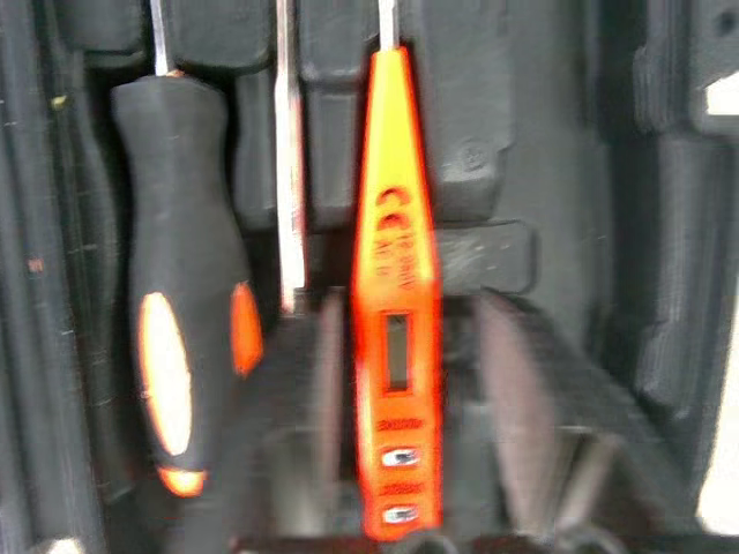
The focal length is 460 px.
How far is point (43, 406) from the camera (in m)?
0.08
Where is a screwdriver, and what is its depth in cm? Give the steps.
Position in the image: (193, 306)
Edge pixels: (133, 252), (240, 240)
Size in the image = √((240 - 133)² + (252 - 240)²) = 108 px
True size ≈ 1.9 cm
Distance from the camera = focal length · true size / size in the image = 460 · 1.9 / 108 = 8.1 cm
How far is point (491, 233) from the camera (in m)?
0.11
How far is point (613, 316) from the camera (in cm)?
11.7
